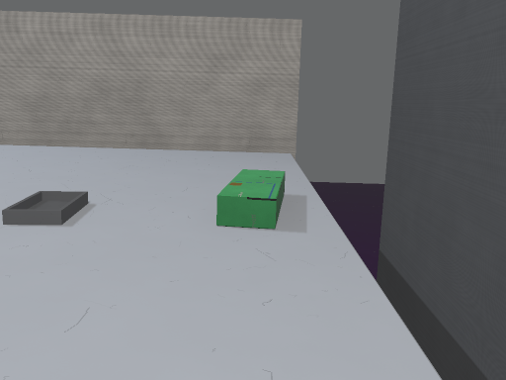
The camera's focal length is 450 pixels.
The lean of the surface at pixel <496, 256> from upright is 0 deg.
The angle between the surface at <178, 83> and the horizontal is 90 deg.
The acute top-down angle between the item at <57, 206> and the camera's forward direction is 5 deg.
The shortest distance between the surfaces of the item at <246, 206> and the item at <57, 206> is 138 millimeters.
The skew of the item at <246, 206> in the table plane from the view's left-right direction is 83 deg.
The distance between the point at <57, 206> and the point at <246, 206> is 198 millimeters.
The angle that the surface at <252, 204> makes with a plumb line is 0 deg.
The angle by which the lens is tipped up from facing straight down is 79 deg.
